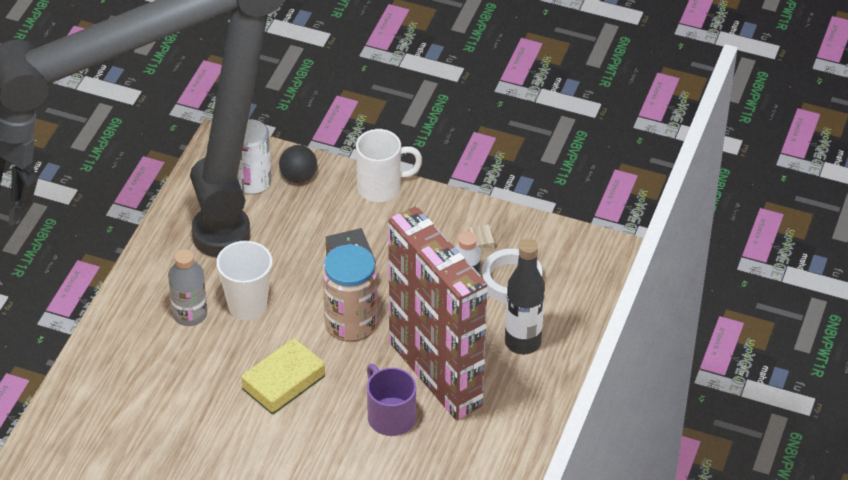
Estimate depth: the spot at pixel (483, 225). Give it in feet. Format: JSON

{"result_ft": 13.1}

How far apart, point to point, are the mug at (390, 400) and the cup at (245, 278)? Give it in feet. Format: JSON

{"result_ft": 1.1}

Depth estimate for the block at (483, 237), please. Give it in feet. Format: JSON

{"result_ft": 13.0}

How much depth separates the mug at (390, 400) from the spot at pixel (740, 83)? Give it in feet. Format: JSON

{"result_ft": 5.3}

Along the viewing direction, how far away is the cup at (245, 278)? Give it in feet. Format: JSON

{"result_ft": 12.8}

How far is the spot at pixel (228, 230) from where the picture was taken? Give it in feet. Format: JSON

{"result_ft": 13.0}

